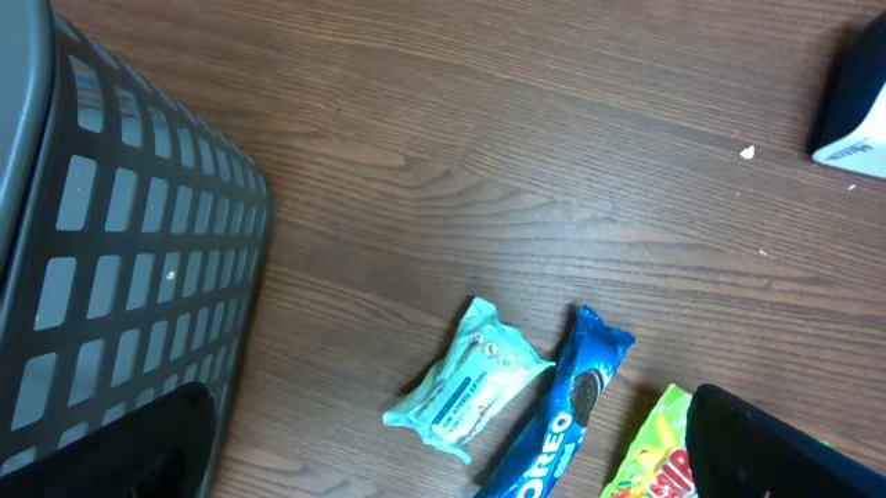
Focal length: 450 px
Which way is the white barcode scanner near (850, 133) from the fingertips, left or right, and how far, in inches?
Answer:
12 inches to the right
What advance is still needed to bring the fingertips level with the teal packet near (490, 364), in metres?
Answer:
0.21 metres
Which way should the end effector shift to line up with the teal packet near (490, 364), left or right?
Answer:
Right
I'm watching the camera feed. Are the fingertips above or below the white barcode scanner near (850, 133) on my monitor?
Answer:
Below
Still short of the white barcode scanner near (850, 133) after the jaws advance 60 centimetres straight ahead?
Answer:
No
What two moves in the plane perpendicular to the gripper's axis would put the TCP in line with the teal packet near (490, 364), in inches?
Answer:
1 inch to the right, 7 inches down
